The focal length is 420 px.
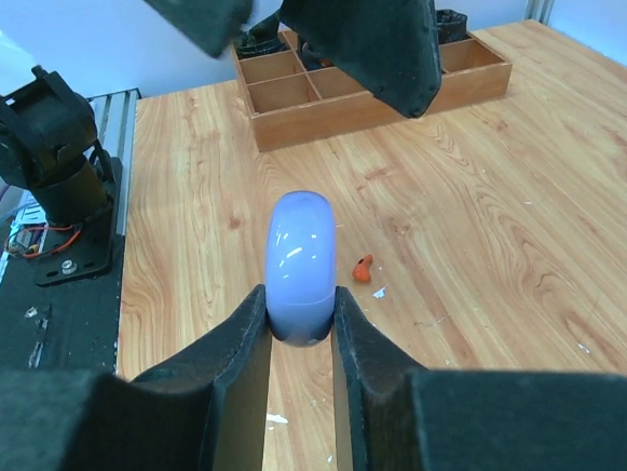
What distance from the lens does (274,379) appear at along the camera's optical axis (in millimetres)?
317

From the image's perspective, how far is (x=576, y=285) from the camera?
34.8cm

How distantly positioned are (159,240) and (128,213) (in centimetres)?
6.7

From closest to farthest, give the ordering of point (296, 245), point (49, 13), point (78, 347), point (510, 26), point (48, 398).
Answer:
point (48, 398) < point (296, 245) < point (78, 347) < point (49, 13) < point (510, 26)

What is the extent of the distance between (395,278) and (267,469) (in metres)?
0.18

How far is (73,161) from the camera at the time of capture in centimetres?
41.2

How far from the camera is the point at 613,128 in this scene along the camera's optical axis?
0.50 metres

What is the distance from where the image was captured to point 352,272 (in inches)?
14.76

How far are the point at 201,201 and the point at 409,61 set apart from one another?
0.39 meters

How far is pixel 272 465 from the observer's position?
0.28 meters

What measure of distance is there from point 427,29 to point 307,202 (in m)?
0.06

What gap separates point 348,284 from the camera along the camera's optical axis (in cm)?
37.3

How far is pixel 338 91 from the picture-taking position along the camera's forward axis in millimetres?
590

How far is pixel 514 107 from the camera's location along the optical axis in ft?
1.81

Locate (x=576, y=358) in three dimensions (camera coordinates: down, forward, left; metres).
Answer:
(0.091, 0.304, -0.196)

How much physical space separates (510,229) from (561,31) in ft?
1.79

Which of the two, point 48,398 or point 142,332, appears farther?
point 142,332

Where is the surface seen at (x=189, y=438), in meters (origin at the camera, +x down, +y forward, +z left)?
(0.026, 0.053, 0.016)

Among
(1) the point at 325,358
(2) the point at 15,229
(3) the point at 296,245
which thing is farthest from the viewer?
(2) the point at 15,229

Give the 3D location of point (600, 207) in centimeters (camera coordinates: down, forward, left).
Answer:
(-2.7, 40.8, -28.5)

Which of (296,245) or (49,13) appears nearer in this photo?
(296,245)

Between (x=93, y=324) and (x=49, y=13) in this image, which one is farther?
(x=49, y=13)

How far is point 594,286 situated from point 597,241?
5.6cm
